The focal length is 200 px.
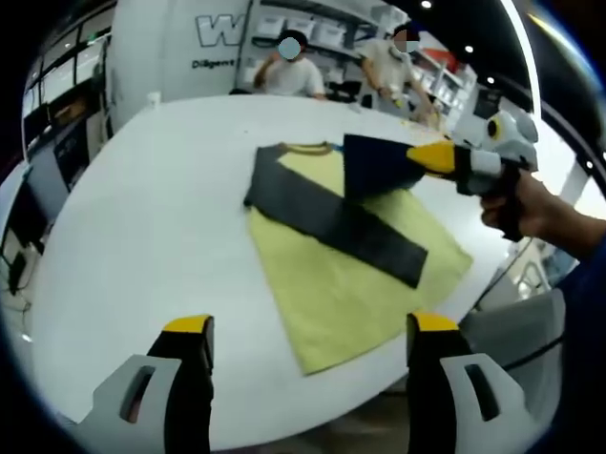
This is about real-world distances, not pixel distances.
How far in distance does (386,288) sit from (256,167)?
11.63 inches

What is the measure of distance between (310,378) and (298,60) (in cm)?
178.8

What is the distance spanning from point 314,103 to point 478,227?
96.6cm

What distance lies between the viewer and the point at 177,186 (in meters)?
0.301

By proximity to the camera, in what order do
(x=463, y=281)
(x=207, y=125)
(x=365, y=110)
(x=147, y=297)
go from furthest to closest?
(x=365, y=110) > (x=207, y=125) > (x=463, y=281) > (x=147, y=297)

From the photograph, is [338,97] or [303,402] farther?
[338,97]

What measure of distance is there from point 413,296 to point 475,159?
19.0 centimetres

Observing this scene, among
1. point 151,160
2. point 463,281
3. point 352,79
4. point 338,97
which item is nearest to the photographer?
point 463,281

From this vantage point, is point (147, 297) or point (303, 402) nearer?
point (303, 402)

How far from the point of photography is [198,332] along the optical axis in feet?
0.272

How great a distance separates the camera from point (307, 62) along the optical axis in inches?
48.80

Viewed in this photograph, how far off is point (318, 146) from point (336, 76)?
97.96 inches

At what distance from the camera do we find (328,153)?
47.0cm

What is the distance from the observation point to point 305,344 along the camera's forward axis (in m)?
0.175

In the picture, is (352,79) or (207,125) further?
(352,79)

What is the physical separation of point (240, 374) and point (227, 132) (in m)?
0.549

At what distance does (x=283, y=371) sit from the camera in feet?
0.501

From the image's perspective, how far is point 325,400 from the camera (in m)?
0.136

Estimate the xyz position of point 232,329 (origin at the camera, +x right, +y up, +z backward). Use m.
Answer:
(-0.070, -0.100, -0.172)

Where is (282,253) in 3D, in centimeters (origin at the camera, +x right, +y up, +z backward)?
(-2.6, -3.2, -24.9)

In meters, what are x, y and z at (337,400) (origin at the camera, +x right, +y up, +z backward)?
(0.031, -0.162, -0.137)

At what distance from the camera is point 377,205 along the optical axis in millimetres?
361

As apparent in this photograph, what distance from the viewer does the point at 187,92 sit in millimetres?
1848
